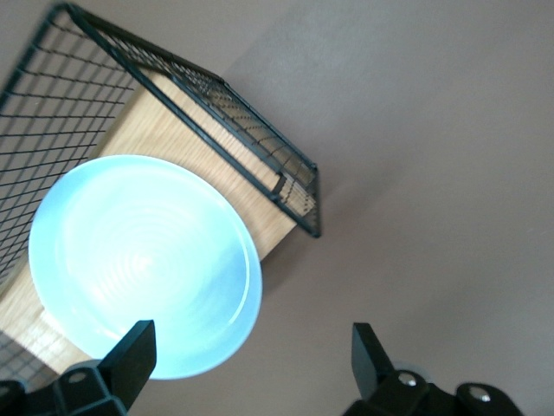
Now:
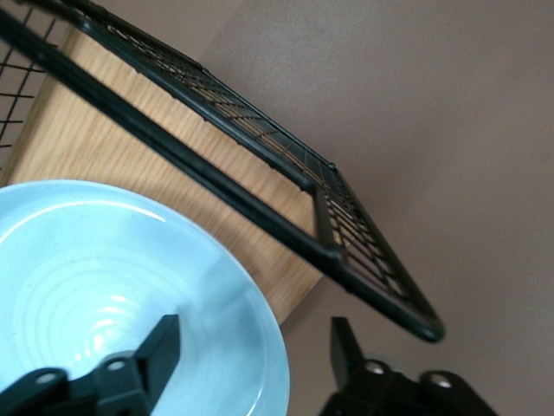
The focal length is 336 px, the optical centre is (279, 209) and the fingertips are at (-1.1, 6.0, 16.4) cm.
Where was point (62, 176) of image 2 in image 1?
[134, 152]
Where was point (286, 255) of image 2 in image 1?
[270, 214]
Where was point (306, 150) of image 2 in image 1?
[295, 151]
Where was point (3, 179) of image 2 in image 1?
[96, 151]
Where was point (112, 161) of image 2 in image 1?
[167, 147]
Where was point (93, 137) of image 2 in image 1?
[157, 131]
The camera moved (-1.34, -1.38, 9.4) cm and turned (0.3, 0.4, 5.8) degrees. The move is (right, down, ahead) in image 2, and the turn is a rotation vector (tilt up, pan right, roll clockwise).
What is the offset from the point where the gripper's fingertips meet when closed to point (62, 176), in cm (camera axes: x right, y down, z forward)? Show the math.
Same point in image 1: (134, 152)
Lens distortion: small
Corrected for the turn = (134, 152) rotated by (-0.3, -0.4, -5.8) degrees = (126, 169)
Shift in x = 126 - 62 = 64 px
Pixels from centre = 126 - 279 = -153 px
Depth = (focal length * move right - pixels from centre * move ahead) / shift = (336 * (-1.34) - (-153) * 9.4) / 64 = (-450.24 - (-1438.2)) / 64 = 987.96 / 64 = 15.4 cm
Right of the camera = (x - centre x) * depth / focal length = (62 - 279) * 15.4 / 336 = -9.9 cm
Down from the camera = (y - centre y) * depth / focal length = (176 - 209) * 15.4 / 336 = -1.5 cm
From the fingertips = (right, down, depth) - fingertips = (-9.9, -1.5, 15.4) - (-1.1, 6.0, 16.4) = (-8.8, -7.5, -1.0) cm
Between the fingers? no
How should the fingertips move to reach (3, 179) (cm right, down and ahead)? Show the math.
Same point in image 1: (96, 151)
Lens distortion: small
Corrected for the turn = (96, 151) rotated by (-0.3, -0.4, -5.8) degrees = (88, 172)
Shift in x = 88 - 3 = 85 px
Pixels from centre = 88 - 279 = -191 px
Depth = (focal length * move right - pixels from centre * move ahead) / shift = (336 * (-1.34) - (-191) * 9.4) / 85 = (-450.24 - (-1795.4)) / 85 = 1345.16 / 85 = 15.8 cm
Right of the camera = (x - centre x) * depth / focal length = (3 - 279) * 15.8 / 336 = -13.0 cm
Down from the camera = (y - centre y) * depth / focal length = (179 - 209) * 15.8 / 336 = -1.4 cm
From the fingertips = (right, down, depth) - fingertips = (-13.0, -1.4, 15.8) - (-1.1, 6.0, 16.4) = (-11.9, -7.4, -0.6) cm
Between the fingers? no
